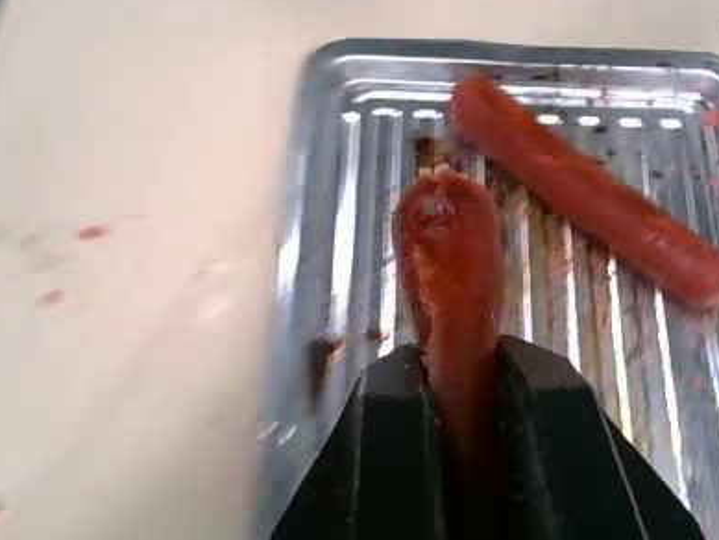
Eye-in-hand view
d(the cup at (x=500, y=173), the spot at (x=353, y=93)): not in view
sausage visible: yes
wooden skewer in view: no
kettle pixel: no kettle in view
